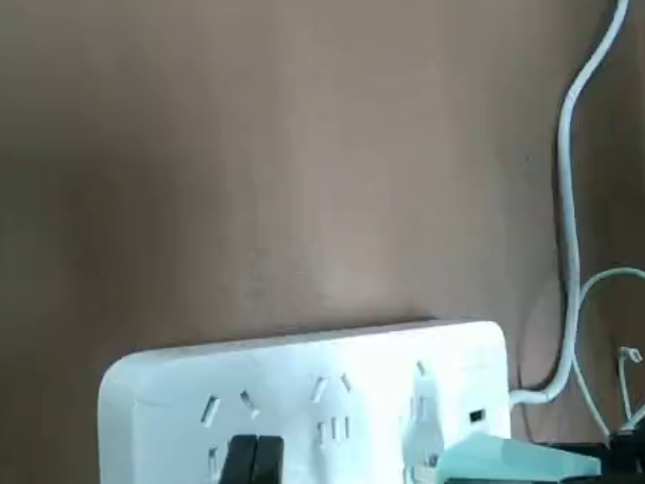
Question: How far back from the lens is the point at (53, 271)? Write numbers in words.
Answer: Fifteen centimetres.

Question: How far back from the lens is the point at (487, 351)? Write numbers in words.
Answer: Twenty-four centimetres.

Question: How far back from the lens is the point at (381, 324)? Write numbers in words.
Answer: Twenty-four centimetres.

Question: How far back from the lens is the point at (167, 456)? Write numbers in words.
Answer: Fourteen centimetres.

